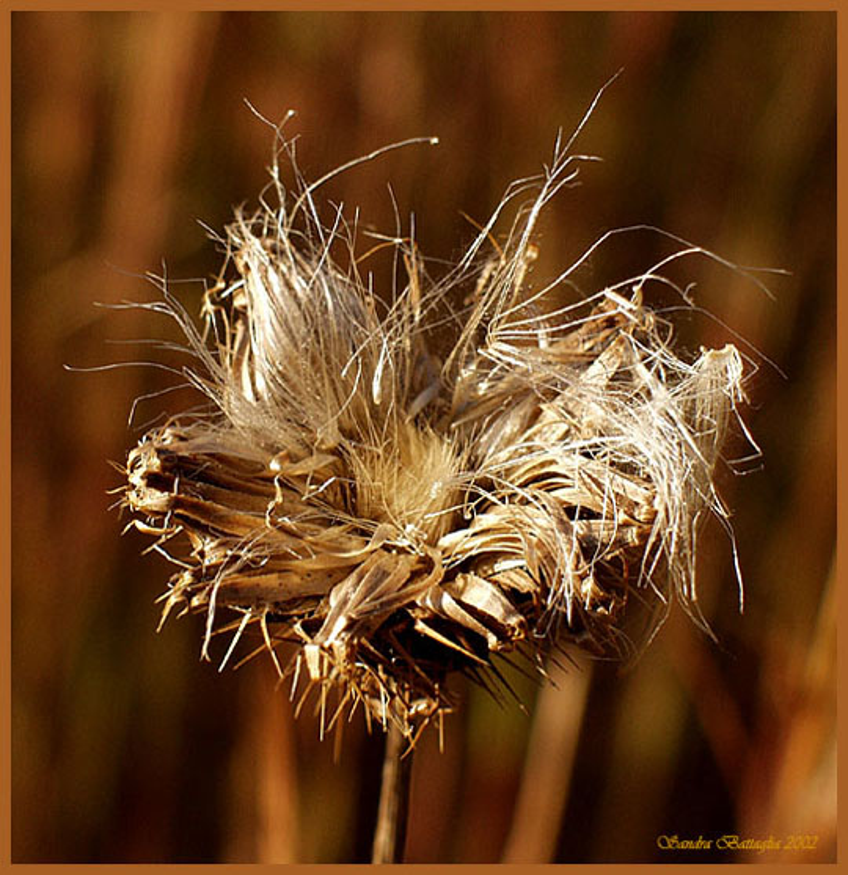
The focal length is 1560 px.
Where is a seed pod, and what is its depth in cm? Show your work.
Pixel: (426, 462)
Edges: (129, 462), (718, 457)
Apparent size = sqrt((718 - 129)^2 + (462 - 457)^2) = 589 px
Actual size ≈ 4.0 cm
Depth = focal length * actual size / apparent size = 1560 * 4.0 / 589 = 10.6 cm
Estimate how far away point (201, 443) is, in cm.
10.1
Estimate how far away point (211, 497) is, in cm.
10.2
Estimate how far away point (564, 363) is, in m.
0.109
